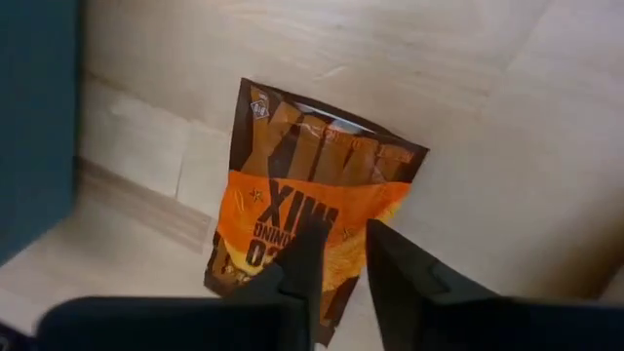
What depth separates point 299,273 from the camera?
0.221 ft

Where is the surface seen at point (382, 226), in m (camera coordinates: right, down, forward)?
(0.022, 0.015, 0.099)

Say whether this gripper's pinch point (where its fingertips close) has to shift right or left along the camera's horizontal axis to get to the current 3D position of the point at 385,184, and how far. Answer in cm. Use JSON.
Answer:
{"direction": "right", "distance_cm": 1.9}

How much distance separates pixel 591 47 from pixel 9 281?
0.368 m

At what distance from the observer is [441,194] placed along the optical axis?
0.138 m

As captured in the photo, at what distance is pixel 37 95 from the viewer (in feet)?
0.392

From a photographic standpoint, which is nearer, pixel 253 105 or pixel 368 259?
pixel 368 259

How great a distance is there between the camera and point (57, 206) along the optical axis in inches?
6.12

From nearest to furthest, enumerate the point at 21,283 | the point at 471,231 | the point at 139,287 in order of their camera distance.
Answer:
1. the point at 471,231
2. the point at 139,287
3. the point at 21,283

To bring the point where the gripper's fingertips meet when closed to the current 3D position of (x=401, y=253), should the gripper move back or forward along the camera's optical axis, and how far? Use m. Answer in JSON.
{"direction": "back", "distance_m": 0.031}

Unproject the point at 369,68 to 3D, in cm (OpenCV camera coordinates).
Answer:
(2.2, -4.3, 12.4)

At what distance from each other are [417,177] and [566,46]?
68 millimetres

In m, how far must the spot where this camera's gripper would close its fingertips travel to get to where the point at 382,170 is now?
0.032

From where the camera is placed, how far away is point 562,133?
4.65 inches

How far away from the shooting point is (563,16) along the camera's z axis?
104 mm

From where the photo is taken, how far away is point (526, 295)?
150 millimetres

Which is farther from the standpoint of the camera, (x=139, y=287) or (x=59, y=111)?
(x=139, y=287)

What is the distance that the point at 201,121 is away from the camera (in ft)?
0.486

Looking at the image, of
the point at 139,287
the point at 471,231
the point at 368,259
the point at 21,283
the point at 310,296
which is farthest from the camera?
the point at 21,283

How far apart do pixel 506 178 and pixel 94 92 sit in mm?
195

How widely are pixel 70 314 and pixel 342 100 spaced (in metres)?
0.113

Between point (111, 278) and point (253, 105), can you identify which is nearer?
point (253, 105)

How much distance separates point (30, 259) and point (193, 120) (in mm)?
182

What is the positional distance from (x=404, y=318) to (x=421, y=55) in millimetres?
93

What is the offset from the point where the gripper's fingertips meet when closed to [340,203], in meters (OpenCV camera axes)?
(0.001, -0.008, 0.025)

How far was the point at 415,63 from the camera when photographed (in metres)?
0.119

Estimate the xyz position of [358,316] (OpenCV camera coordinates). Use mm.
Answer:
(25, 79, 178)
